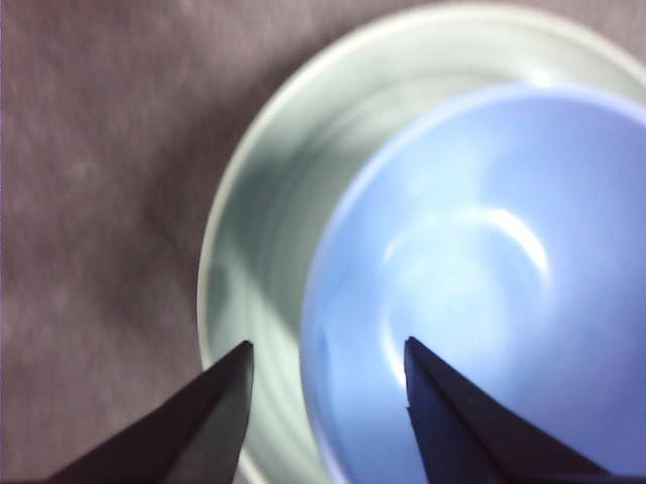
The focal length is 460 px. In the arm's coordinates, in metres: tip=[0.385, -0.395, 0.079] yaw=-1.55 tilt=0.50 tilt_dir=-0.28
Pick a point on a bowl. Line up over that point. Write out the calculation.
Bowl: pixel (475, 301)
Going straight down, the gripper lands at: (322, 344)
Gap right in the picture ≈ 0.062 m
Gap up in the picture ≈ 0.013 m
Picture right, in the arm's axes = (cos(yaw), sin(yaw)) = (cos(-1.55), sin(-1.55)) = (0.021, -1.000)
Picture up, in the arm's axes = (-sin(yaw), cos(yaw)) = (1.000, 0.021)
Move = gap right × picture right + gap up × picture up = 0.062 × (0.021, -1.000) + 0.013 × (1.000, 0.021) = (0.014, -0.062) m
New position = tip + move = (0.385, -0.395) + (0.014, -0.062) = (0.399, -0.457) m
Distance to move = √(0.014² + (-0.062)²) = 0.064 m
Lined up to begin with (within 0.02 m)? 0.064 ≥ 0.02, so no
